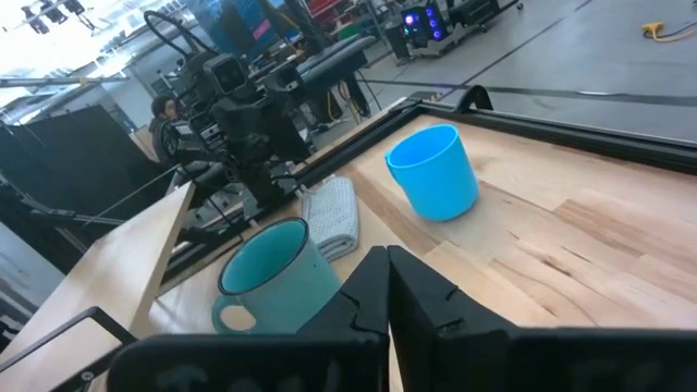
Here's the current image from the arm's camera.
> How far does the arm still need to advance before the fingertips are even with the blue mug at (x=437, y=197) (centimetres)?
27.9 centimeters.
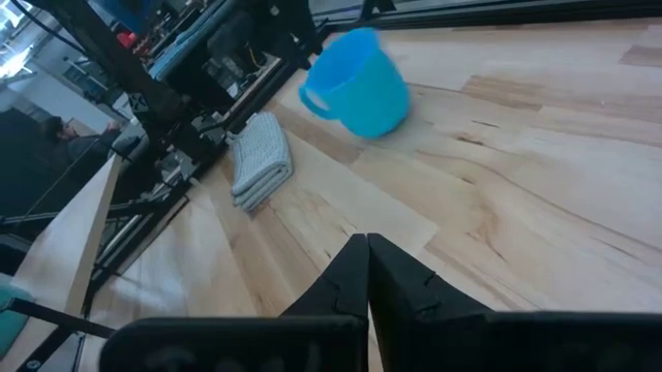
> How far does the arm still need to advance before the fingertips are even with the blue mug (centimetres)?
24.9 centimeters.
